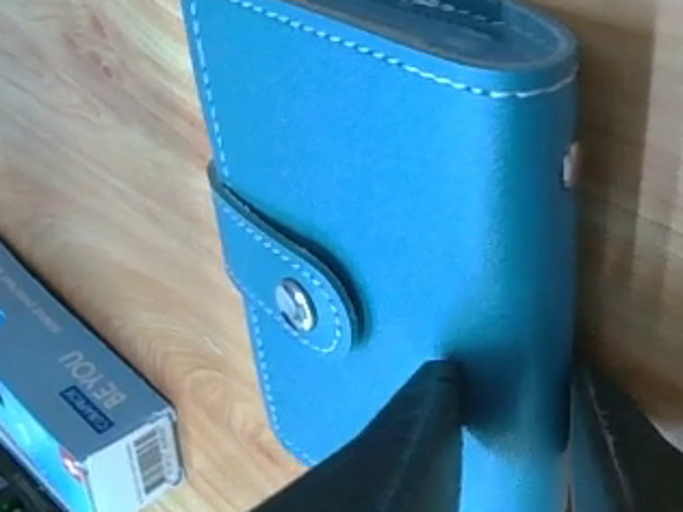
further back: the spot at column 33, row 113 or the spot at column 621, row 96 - The spot at column 33, row 113.
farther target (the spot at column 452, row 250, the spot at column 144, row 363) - The spot at column 144, row 363.
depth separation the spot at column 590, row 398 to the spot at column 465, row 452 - 3.1 centimeters.
